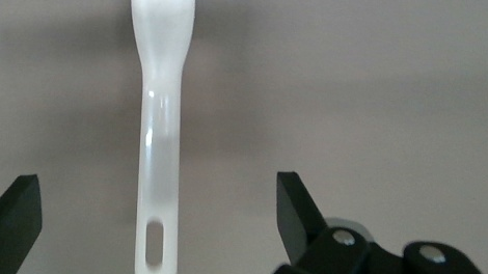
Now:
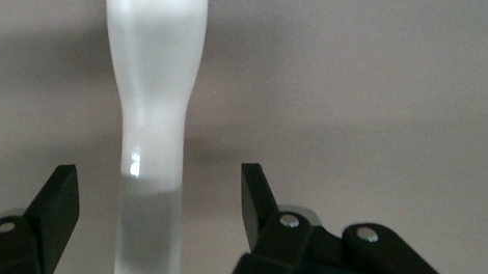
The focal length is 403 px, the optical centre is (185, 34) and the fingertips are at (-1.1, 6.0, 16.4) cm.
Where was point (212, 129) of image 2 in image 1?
[206, 87]
